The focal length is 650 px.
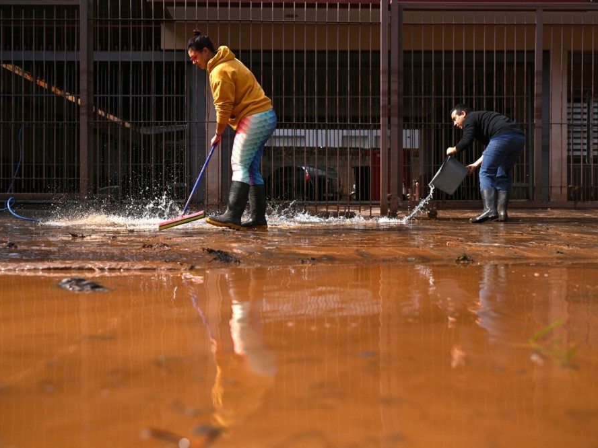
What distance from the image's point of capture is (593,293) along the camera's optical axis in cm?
208

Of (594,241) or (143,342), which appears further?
(594,241)

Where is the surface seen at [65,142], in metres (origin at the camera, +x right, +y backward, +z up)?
(-3.03, -8.41, 1.05)

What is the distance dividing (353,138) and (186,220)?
4.99 metres

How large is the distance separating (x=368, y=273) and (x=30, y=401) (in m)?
1.79

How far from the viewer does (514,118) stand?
1073 centimetres

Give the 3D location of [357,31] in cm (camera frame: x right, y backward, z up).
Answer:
(96, -1070, 316)

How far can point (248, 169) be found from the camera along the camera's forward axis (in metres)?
5.09

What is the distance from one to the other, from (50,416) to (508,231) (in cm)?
446

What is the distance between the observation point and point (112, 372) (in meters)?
1.15

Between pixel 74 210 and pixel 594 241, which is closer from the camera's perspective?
pixel 594 241

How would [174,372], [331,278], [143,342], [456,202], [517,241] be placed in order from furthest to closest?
[456,202], [517,241], [331,278], [143,342], [174,372]

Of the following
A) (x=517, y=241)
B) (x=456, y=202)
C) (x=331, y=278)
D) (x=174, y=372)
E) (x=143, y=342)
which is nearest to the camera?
(x=174, y=372)

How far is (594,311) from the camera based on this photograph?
5.77 feet

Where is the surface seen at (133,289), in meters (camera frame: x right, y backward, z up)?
(-0.55, -2.17, -0.22)

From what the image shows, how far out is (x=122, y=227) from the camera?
17.5 ft

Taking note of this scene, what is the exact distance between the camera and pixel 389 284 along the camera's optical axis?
230 cm

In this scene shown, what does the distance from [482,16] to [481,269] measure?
27.5 ft

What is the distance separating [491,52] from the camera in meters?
11.1

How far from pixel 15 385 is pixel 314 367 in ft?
1.68

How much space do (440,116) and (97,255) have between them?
30.7 feet

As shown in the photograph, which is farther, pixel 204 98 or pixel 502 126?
pixel 204 98

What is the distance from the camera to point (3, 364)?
1.22m
